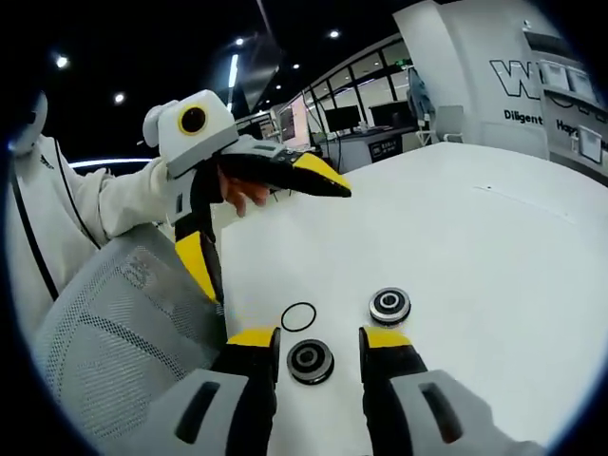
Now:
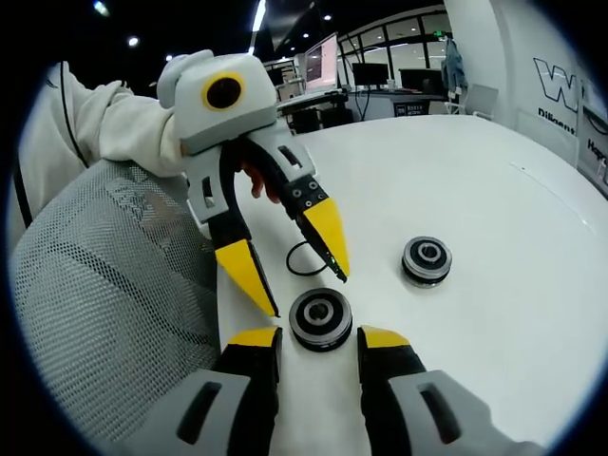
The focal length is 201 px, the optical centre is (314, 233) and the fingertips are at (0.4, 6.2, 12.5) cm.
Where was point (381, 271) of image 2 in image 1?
[354, 319]
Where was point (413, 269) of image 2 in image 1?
[378, 317]
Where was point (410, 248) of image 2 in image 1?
[374, 300]
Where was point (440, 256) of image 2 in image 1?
[399, 302]
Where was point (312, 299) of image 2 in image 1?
[301, 348]
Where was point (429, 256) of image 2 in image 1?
[390, 303]
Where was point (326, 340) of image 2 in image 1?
[314, 376]
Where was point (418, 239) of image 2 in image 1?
[380, 292]
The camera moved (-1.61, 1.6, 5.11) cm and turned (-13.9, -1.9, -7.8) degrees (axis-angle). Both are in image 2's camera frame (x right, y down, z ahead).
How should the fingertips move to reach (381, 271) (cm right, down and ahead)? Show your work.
Same point in image 1: (354, 319)
Lens distortion: small
Corrected for the turn = (354, 319) rotated by (13.9, 1.9, 7.8) degrees = (350, 271)
Parallax in x = 350 - 381 = -31 px
Pixels from centre = 350 - 314 = 36 px
Depth = (focal length × move right - pixels from centre × move ahead) / parallax = (201 × (-1.61) - 36 × 5.11) / (-31) = (-323.61 - 183.96) / (-31) = -507.57 / (-31) = 16.4 cm
Right of the camera ≈ 5.8 cm
Down from the camera ≈ 3.3 cm
Offset = (right, down, depth) - fingertips = (5.8, 3.3, 16.4) - (0.4, 6.2, 12.5) = (5.4, -2.9, 3.9) cm
Between the fingers? no
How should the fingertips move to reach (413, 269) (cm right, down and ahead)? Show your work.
Same point in image 1: (378, 317)
Lens distortion: too large to triangulate
Depth by eye ≈ 13.4 cm
Right of the camera ≈ 7.3 cm
Down from the camera ≈ 2.7 cm
Offset = (right, down, depth) - fingertips = (7.3, 2.7, 13.4) - (0.4, 6.2, 12.5) = (6.9, -3.5, 0.9) cm
Between the fingers? no
